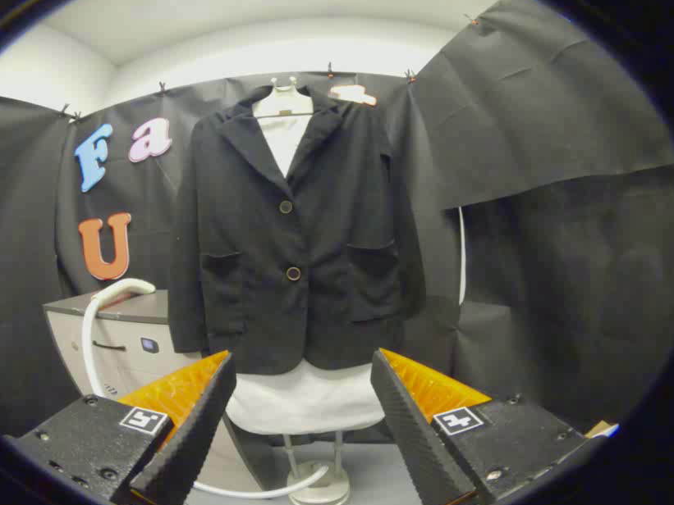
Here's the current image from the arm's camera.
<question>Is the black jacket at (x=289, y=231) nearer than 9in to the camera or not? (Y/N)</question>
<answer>N.</answer>
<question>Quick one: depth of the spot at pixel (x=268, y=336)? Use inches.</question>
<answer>16.0in.</answer>
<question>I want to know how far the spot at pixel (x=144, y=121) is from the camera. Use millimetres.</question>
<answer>772mm.</answer>
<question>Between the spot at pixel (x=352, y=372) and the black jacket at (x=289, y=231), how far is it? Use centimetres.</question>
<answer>30.6cm.</answer>
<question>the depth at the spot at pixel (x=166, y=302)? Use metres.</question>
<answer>0.536m.</answer>
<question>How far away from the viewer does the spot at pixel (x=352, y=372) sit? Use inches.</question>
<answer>16.6in.</answer>
